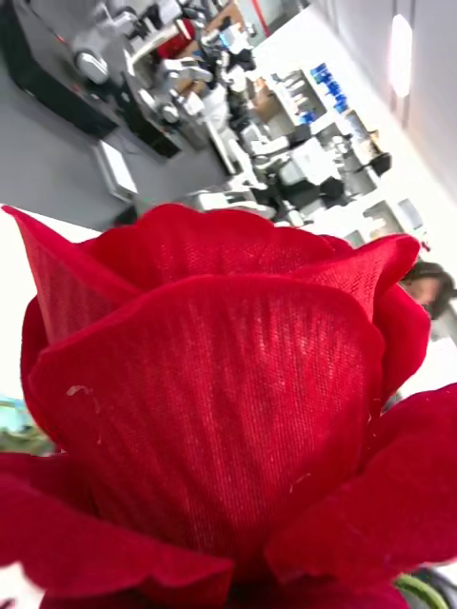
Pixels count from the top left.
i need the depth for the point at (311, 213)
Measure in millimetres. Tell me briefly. The point at (311, 213) has a depth from the camera of 2065 mm.
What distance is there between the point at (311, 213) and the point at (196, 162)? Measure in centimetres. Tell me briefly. The estimated distance from the point at (196, 162) to the point at (311, 213) is 314.8 cm.
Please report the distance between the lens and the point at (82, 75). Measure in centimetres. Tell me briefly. The camera sees the point at (82, 75) at a depth of 236.5 cm.
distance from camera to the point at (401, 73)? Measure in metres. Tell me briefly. Along the camera's viewing axis, the point at (401, 73) is 4.401 m out.
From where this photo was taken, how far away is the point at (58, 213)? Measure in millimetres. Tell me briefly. The camera is separated from the point at (58, 213) by 1808 mm.
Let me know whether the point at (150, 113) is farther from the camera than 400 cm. No
